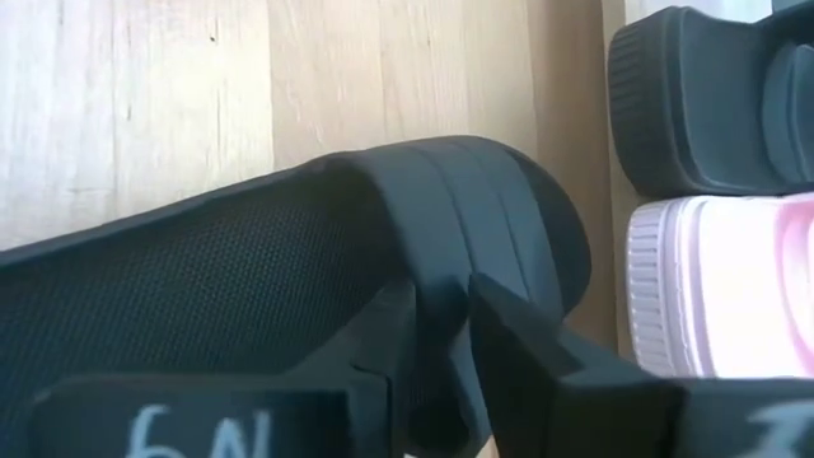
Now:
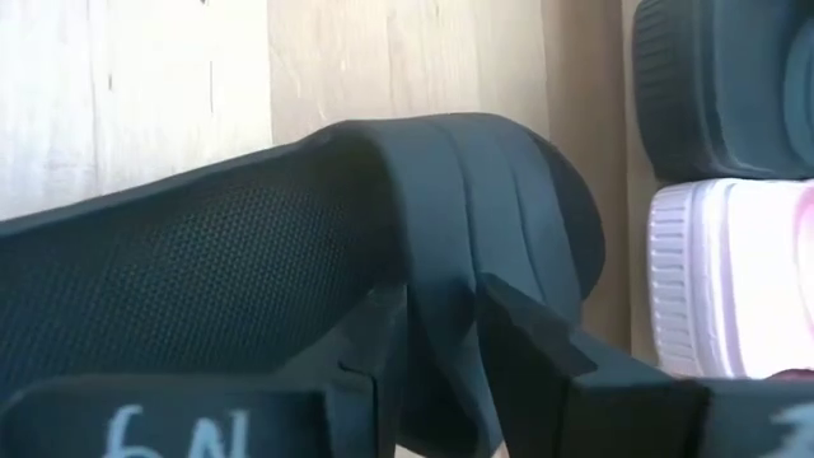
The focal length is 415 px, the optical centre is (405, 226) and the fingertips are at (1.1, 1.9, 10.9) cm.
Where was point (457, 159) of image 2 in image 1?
[443, 181]
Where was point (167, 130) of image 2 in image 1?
[178, 156]
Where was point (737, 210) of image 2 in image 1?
[708, 226]
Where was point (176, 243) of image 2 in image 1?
[183, 260]
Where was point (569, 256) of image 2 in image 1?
[553, 267]
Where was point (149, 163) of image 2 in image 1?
[162, 186]
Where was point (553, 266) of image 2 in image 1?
[540, 276]
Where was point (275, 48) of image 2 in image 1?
[276, 81]
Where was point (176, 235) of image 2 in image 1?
[183, 254]
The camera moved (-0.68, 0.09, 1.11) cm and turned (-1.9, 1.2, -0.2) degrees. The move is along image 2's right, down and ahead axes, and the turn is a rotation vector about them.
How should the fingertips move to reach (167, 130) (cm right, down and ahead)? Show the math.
In image 1: (178, 156)
Lens distortion: small, but the parallax is too slight for a reliable depth
Depth by eye: about 12.0 cm
Right of the camera = (x - centre x) * depth / focal length = (167 - 405) * 12.0 / 415 = -6.9 cm
Down from the camera = (y - centre y) * depth / focal length = (130 - 226) * 12.0 / 415 = -2.8 cm
Offset = (right, down, depth) - fingertips = (-6.9, -2.8, 12.0) - (1.1, 1.9, 10.9) = (-8.0, -4.7, 1.1) cm
Between the fingers? no
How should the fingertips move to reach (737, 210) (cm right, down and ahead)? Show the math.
In image 1: (708, 226)
Lens distortion: small
Corrected for the turn = (708, 226) rotated by (1.9, -1.2, 0.2) degrees = (695, 213)
Disparity in x = 695 - 737 = -42 px
Pixels from centre = 695 - 405 = 290 px
Depth = (focal length * move right - pixels from centre * move ahead) / disparity = (415 * (-0.68) - 290 * 1.11) / (-42) = (-282.2 - 321.9) / (-42) = -604.1 / (-42) = 14.4 cm
Right of the camera: about 11.7 cm
Down from the camera: about -0.5 cm
Offset = (right, down, depth) - fingertips = (11.7, -0.5, 14.4) - (1.1, 1.9, 10.9) = (10.6, -2.4, 3.5) cm
Between the fingers? no
